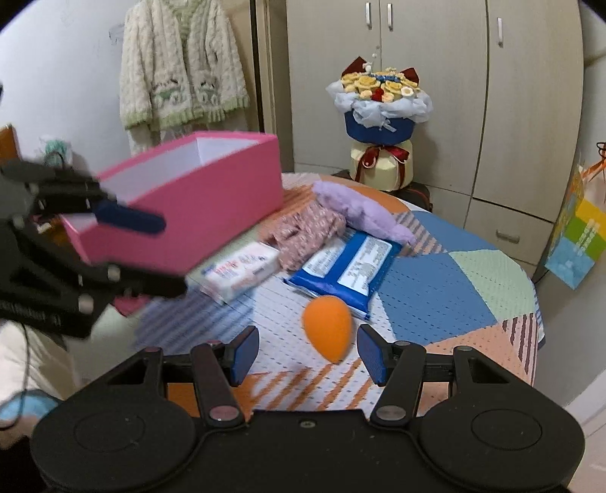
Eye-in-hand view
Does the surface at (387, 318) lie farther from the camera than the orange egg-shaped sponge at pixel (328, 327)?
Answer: yep
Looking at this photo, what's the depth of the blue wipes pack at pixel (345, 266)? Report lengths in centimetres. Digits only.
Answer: 27.4
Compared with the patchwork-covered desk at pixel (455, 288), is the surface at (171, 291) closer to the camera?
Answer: yep
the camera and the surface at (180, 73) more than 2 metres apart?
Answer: nope
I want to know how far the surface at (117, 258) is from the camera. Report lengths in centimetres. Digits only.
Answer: 22.6
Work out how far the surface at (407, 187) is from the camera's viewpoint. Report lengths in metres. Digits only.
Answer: 0.815
